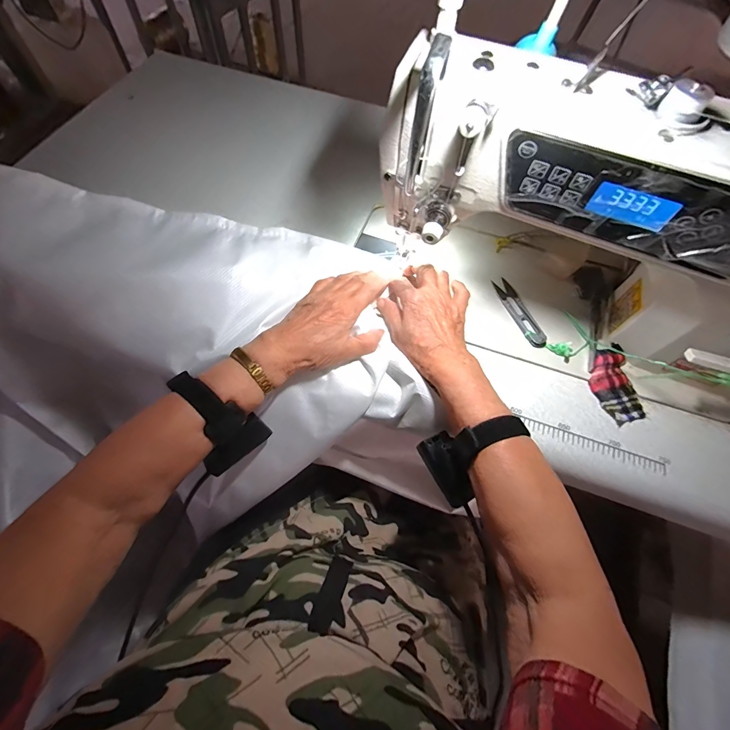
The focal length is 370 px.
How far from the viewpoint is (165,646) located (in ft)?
0.90

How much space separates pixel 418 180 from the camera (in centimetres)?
31.7

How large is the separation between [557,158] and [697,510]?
1.141 feet

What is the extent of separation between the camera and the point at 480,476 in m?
0.30

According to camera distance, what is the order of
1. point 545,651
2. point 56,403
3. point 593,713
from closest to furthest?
point 593,713 < point 545,651 < point 56,403

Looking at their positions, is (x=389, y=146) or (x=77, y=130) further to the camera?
(x=77, y=130)

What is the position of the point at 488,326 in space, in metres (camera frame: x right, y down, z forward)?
(0.141, -0.044, 0.419)

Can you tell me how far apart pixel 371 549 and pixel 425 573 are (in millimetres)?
75

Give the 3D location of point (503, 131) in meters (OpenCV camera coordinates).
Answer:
(0.098, -0.166, 0.260)

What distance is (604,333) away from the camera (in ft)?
1.37

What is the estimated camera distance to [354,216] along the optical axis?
496mm

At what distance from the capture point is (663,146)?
240mm

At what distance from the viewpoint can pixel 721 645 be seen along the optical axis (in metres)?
0.43

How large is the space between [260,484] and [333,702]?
0.21m

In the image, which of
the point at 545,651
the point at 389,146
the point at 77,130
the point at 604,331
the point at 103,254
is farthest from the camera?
the point at 77,130

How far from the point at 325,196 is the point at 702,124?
0.40 metres

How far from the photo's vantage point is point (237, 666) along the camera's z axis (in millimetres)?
251

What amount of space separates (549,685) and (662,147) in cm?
33.5

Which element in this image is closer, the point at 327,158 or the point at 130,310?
the point at 130,310

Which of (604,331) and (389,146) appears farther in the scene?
(604,331)

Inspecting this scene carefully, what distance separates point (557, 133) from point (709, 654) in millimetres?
596

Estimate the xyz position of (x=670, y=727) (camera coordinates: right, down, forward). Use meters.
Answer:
(0.347, 0.412, 0.416)

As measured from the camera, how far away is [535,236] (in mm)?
475
